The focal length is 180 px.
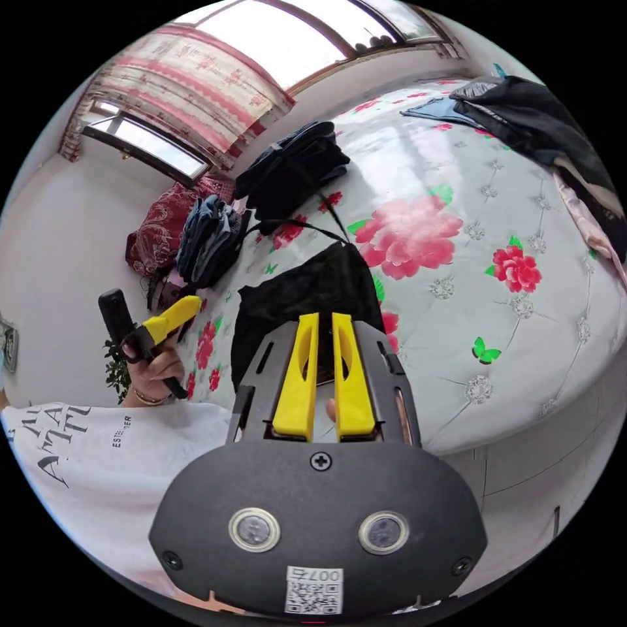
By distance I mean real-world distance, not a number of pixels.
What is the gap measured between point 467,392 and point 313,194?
74.6cm

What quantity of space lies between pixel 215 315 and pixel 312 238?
57.9 centimetres

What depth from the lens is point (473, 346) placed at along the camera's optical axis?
0.647 ft

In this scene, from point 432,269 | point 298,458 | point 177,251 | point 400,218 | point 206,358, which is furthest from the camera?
point 177,251

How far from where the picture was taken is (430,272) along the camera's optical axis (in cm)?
27.3

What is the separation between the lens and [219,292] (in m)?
0.85

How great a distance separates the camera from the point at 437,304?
25.0 cm

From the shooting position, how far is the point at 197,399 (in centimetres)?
65.9

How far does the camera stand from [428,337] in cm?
24.6

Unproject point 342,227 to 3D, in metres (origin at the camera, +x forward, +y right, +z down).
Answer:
(0.450, 0.074, -0.244)

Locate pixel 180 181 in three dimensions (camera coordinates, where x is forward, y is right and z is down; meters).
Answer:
(1.125, -1.246, -1.276)

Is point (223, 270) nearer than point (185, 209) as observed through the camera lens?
Yes

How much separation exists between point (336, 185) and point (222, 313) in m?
0.68

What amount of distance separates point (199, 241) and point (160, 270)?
0.81 meters

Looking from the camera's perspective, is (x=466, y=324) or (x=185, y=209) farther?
(x=185, y=209)

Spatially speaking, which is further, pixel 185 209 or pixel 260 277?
pixel 185 209

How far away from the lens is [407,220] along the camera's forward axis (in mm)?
331

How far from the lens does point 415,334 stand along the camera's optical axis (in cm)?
26.1

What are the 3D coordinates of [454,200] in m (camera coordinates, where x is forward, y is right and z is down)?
(0.268, 0.296, -0.250)

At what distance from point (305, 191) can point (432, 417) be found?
75.1 centimetres

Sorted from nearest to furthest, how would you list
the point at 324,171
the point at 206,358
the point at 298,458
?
the point at 298,458 < the point at 324,171 < the point at 206,358

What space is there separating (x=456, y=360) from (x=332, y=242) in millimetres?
387

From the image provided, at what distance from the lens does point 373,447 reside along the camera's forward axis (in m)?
0.05
